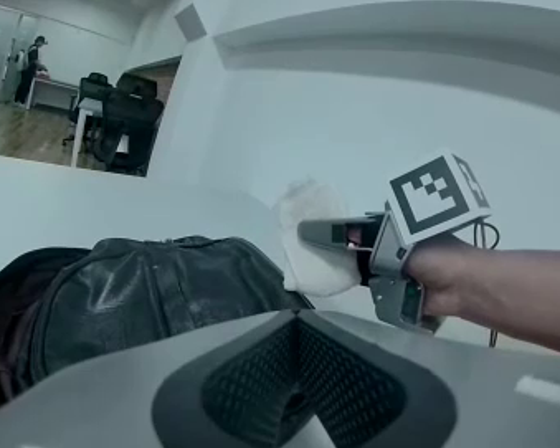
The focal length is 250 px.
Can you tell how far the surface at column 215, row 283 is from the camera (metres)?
0.305 metres from the camera.
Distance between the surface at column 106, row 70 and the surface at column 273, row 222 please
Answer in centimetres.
I'd say 612.4 centimetres.
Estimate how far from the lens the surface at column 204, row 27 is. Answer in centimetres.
Depth: 118.7 centimetres.
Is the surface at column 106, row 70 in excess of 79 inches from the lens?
yep
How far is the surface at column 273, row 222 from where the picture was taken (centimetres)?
About 86.9 centimetres from the camera.
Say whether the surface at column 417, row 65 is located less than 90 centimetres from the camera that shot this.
yep
